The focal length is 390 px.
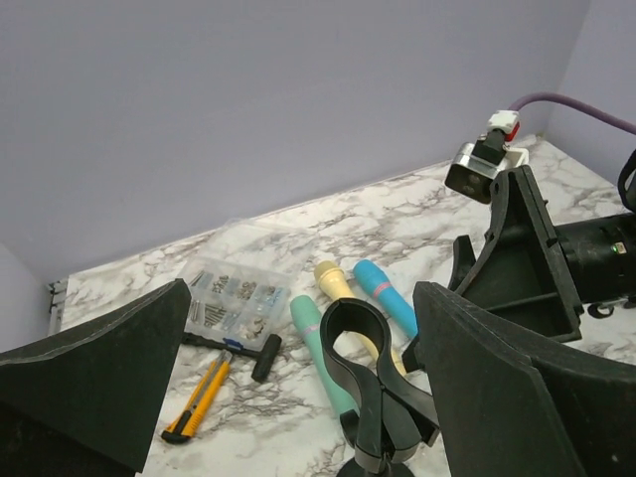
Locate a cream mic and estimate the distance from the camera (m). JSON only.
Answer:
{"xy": [333, 281], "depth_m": 0.636}

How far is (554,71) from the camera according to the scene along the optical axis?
857 millimetres

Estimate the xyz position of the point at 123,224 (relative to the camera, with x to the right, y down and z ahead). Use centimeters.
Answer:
(-37.8, -3.7, 74.3)

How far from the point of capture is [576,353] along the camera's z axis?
0.080m

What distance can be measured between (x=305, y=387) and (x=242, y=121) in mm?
458

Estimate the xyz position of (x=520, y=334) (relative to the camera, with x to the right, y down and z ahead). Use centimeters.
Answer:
(4.8, 2.2, 9.2)

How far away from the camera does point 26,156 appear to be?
1.986 feet

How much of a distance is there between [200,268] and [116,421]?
65.9 centimetres

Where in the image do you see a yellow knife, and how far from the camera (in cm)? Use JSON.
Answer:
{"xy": [199, 397], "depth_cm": 54.5}

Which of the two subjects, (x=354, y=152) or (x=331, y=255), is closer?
(x=331, y=255)

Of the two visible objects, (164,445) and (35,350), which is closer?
(35,350)

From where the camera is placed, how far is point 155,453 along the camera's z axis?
512 millimetres

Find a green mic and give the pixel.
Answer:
[316, 343]

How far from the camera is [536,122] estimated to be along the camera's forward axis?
94.5 centimetres

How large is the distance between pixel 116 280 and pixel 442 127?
0.744 m

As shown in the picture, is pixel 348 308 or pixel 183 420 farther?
pixel 183 420

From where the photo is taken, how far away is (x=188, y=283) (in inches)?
27.74

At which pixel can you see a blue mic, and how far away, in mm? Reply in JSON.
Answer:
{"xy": [383, 293], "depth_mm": 617}

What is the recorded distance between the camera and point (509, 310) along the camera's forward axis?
0.213 m

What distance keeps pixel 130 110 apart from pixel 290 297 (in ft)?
1.309

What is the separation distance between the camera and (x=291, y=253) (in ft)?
2.442
